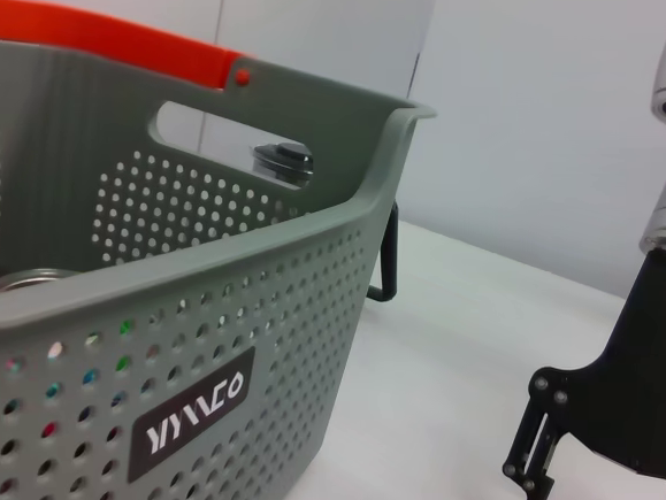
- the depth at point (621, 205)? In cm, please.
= 83.2
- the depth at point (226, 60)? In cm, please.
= 39.9
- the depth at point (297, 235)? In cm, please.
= 21.5
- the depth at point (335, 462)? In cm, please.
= 37.9
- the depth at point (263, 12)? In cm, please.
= 60.8
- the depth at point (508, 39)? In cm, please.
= 84.6
